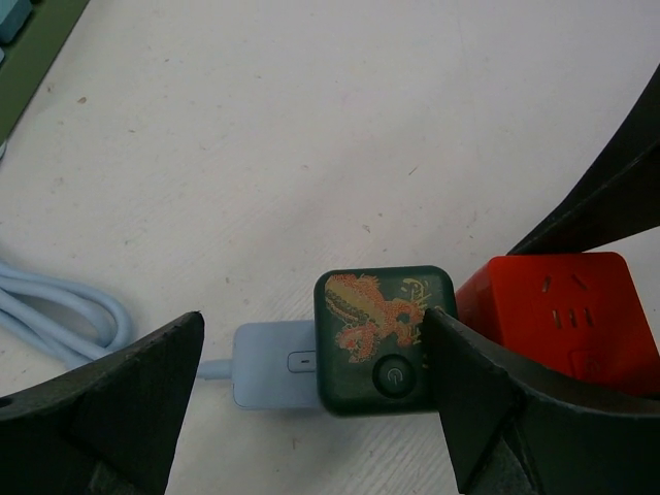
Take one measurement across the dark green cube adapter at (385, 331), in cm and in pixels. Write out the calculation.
Real size ≈ 5.5 cm
Edges: (383, 268), (389, 413)
Size in pixels = √((389 - 383)² + (413 - 268)²) = 145 px
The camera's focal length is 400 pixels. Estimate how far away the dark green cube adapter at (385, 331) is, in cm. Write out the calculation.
Depth = focal length × real size / size in pixels = 400 × 5.5 / 145 = 15.2 cm
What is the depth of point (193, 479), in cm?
21.5
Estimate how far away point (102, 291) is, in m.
0.248
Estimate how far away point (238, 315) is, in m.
0.252
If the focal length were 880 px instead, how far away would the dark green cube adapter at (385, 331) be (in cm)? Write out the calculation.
Depth = focal length × real size / size in pixels = 880 × 5.5 / 145 = 33.4 cm
